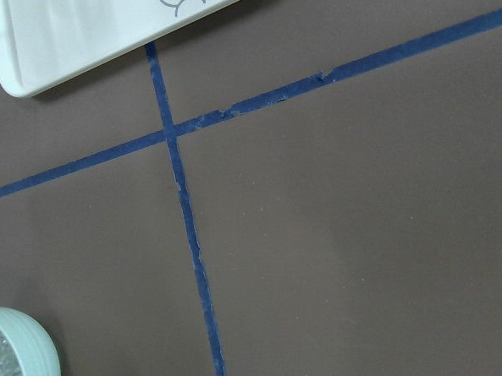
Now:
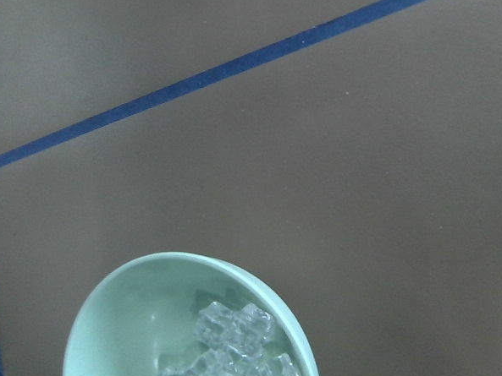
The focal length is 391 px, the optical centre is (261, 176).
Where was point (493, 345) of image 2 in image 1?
[151, 364]
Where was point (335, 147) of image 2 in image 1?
[83, 240]
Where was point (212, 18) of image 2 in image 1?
[22, 145]
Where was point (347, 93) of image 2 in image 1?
[88, 207]
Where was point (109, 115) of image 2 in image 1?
out of view
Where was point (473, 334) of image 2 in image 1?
[142, 357]
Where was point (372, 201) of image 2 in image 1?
[100, 275]
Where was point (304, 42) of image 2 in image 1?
[68, 170]
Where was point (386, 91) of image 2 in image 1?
[106, 209]
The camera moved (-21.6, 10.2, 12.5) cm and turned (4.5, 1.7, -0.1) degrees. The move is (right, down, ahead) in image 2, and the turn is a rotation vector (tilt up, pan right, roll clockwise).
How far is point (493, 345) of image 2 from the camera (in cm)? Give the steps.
Same point in image 1: (151, 364)
Lens distortion: small
Without the rotation = (151, 364) rotated by (-4.5, -1.7, 0.1) degrees = (133, 405)
Disparity in x = 133 − 493 = -360 px
Pixels from centre = 133 − 261 = -128 px
Depth = (focal length × move right − pixels from centre × move ahead) / disparity = (391 × (-21.6) − (-128) × 12.5) / (-360) = (-8445.6 − (-1600)) / (-360) = -6845.6 / (-360) = 19.0 cm
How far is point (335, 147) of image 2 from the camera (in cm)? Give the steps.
Same point in image 1: (83, 240)
Lens distortion: small
Without the rotation = (83, 240) rotated by (-4.5, -1.7, 0.1) degrees = (66, 273)
Disparity in x = 66 − 335 = -269 px
Pixels from centre = 66 − 261 = -195 px
Depth = (focal length × move right − pixels from centre × move ahead) / disparity = (391 × (-21.6) − (-195) × 12.5) / (-269) = (-8445.6 − (-2437.5)) / (-269) = -6008.1 / (-269) = 22.3 cm
